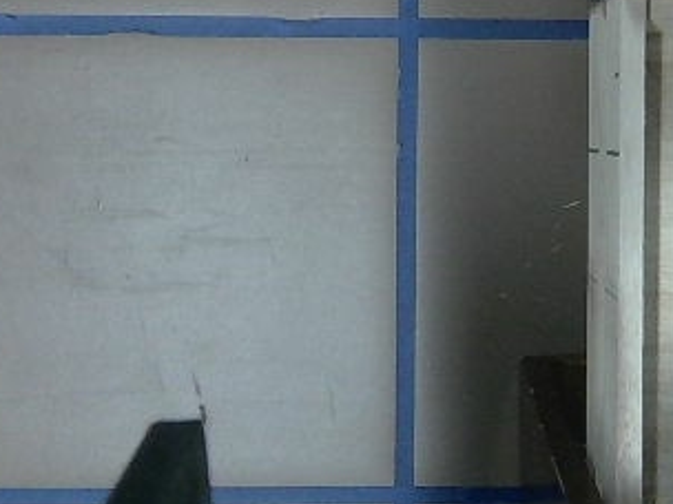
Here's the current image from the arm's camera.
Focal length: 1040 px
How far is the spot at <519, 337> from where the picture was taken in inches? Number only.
20
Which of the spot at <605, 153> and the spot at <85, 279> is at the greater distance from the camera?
spot at <85, 279>
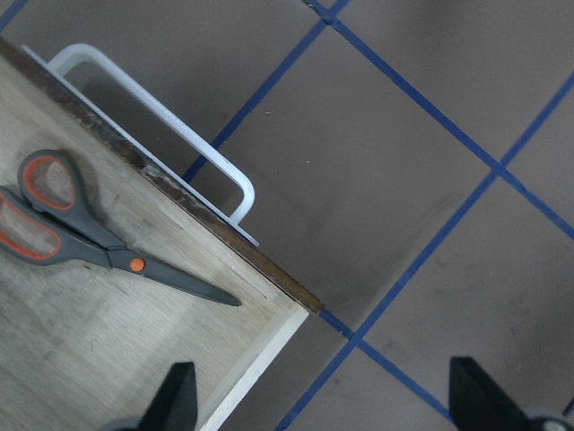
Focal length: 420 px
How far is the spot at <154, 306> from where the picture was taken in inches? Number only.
12
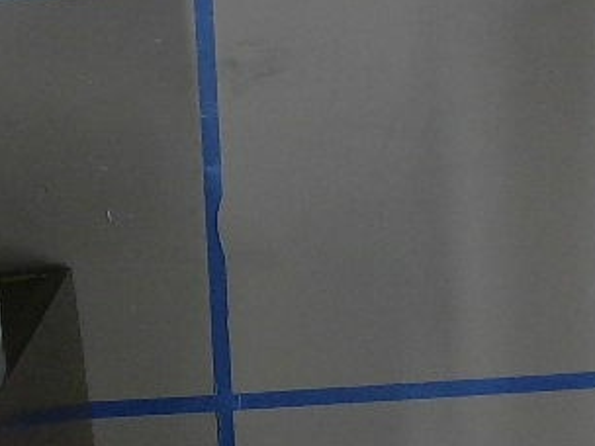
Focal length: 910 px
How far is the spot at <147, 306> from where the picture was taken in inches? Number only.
20
